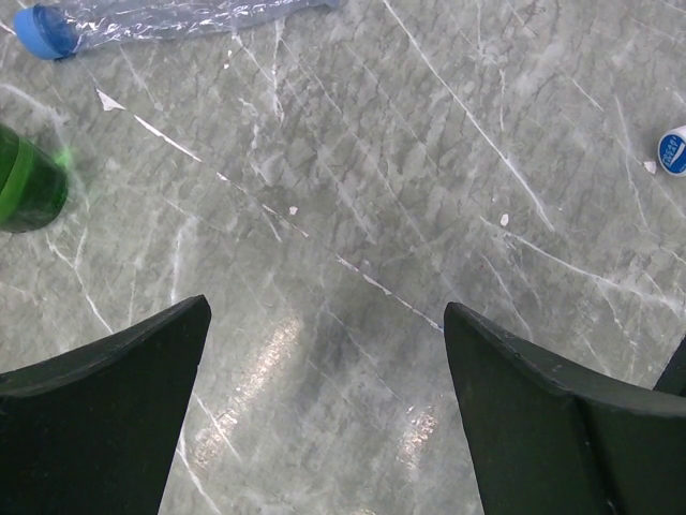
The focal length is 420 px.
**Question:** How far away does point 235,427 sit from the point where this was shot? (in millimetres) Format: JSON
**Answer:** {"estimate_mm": 268}

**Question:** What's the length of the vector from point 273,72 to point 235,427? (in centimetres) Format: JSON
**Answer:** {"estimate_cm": 24.7}

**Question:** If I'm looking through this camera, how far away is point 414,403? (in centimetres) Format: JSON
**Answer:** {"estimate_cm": 26.6}

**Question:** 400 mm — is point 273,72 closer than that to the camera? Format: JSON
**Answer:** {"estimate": true}

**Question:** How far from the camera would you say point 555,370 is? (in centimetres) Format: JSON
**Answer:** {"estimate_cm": 8.6}

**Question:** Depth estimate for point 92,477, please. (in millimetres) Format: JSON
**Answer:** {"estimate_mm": 83}

